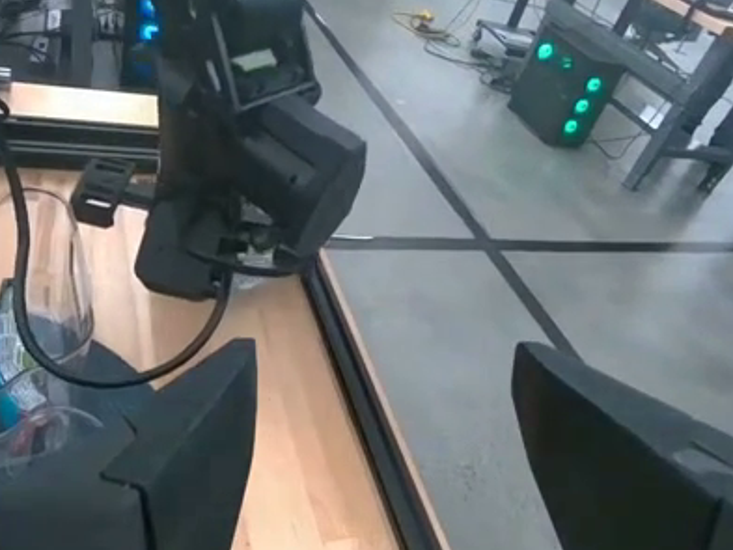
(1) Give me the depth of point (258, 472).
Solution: 0.423 metres
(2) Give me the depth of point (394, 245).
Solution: 2.290 metres
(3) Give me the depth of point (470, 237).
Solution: 2.492 metres
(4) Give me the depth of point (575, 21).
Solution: 3.515 metres
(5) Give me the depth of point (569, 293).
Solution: 2.369 metres
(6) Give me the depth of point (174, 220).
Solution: 0.397 metres
